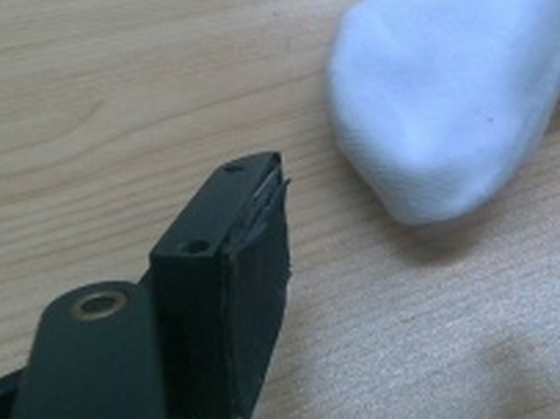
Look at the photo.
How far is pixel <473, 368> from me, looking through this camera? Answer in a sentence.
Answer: That's 0.118 meters.
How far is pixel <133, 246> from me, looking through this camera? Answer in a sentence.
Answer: That's 0.142 meters.
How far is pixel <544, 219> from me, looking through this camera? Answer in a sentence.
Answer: That's 0.132 meters.
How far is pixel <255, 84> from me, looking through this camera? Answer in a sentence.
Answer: That's 0.162 meters.
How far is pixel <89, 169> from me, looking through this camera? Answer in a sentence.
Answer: That's 0.154 meters.
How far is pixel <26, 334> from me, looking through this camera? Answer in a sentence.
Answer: That's 0.134 meters.
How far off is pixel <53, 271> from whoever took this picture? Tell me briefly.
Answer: Around 0.141 meters.
